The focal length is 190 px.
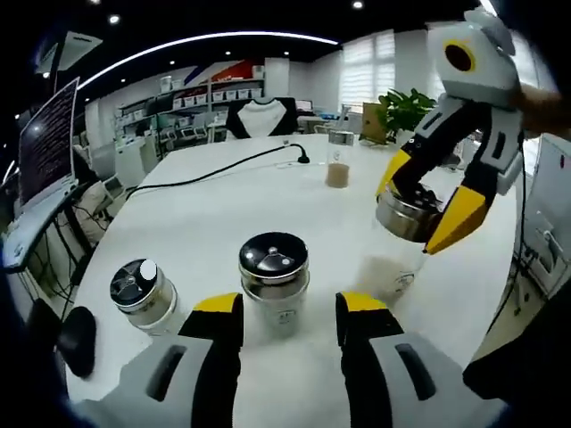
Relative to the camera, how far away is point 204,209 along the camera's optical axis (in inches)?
12.95

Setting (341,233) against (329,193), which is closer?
(341,233)

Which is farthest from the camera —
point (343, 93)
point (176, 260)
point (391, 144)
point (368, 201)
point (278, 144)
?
point (343, 93)

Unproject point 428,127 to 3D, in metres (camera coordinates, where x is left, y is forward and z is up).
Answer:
(-0.115, 0.115, 0.071)

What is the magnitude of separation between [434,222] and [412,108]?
3.056ft

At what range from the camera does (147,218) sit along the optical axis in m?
0.299

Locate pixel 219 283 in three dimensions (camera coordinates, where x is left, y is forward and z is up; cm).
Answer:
(8.2, 19.0, -8.0)

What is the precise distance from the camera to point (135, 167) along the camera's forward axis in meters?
2.267

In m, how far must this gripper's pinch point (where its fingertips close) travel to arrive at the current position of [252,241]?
0.040

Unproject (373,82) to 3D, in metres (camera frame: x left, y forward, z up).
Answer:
(-1.464, 2.545, 2.340)

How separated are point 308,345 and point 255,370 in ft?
0.168

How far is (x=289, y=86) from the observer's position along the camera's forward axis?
429.7cm

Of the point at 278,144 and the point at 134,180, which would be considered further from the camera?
the point at 134,180

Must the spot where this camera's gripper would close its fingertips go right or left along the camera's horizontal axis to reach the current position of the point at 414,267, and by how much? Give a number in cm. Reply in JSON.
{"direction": "right", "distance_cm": 9.2}

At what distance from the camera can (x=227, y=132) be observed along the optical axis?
3.597ft

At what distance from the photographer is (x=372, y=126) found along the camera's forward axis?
0.905m

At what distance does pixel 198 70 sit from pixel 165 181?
16.496 feet

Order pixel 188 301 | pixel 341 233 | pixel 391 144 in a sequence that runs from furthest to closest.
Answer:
1. pixel 391 144
2. pixel 341 233
3. pixel 188 301

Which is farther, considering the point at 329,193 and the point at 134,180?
the point at 134,180

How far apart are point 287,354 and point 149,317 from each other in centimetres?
11.2

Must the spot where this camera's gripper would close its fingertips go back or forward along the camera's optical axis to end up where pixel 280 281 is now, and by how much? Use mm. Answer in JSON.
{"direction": "back", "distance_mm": 23}

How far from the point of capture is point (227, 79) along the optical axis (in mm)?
3655

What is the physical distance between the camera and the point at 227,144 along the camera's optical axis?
0.870 meters

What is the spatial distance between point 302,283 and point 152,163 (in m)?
4.100

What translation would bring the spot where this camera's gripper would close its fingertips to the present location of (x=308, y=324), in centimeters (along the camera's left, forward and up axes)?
(-1.8, 2.9, -5.3)

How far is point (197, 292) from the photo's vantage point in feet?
0.578

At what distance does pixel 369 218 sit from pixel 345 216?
44mm
